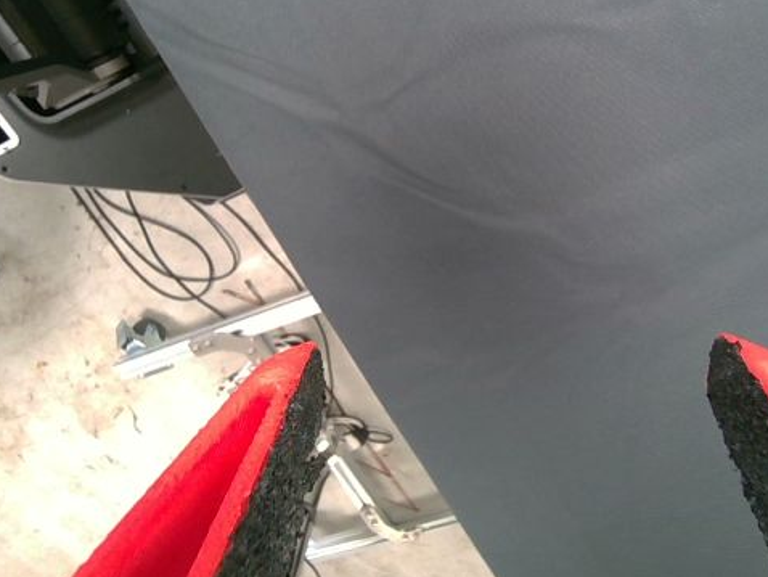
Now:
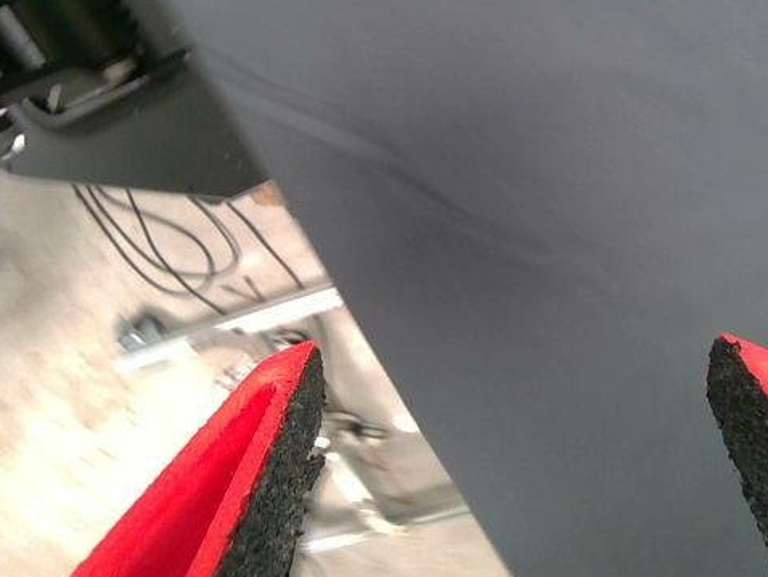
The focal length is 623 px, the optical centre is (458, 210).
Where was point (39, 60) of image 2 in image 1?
[26, 57]
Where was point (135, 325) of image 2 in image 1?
[138, 330]
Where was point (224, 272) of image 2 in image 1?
[224, 275]
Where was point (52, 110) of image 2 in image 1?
[43, 109]
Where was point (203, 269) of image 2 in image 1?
[204, 272]
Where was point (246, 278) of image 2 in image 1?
[247, 282]
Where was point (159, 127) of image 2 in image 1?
[151, 127]
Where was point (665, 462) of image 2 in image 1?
[644, 442]
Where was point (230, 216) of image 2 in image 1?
[228, 217]
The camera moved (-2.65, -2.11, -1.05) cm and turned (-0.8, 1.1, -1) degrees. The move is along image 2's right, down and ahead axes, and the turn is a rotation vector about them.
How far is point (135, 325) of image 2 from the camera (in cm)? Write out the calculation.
Match in image 1: (138, 330)
Lens distortion: small
Corrected for the turn = (138, 330) rotated by (0.8, -1.1, 1) degrees = (122, 316)
Parallax in x = 122 - 135 = -13 px
Pixels from centre = 122 - 458 = -336 px
Depth = (focal length * move right - pixels from centre * move ahead) / parallax = (623 * (-2.65) - (-336) * (-1.05)) / (-13) = (-1650.95 - 352.8) / (-13) = -2003.75 / (-13) = 154.1 cm
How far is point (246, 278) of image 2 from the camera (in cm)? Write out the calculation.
Match in image 1: (247, 282)
Lens distortion: small
Corrected for the turn = (247, 282) rotated by (0.8, -1.1, 1) degrees = (233, 270)
Parallax in x = 233 - 246 = -13 px
Pixels from centre = 233 - 458 = -225 px
Depth = (focal length * move right - pixels from centre * move ahead) / parallax = (623 * (-2.65) - (-225) * (-1.05)) / (-13) = (-1650.95 - 236.25) / (-13) = -1887.2 / (-13) = 145.2 cm
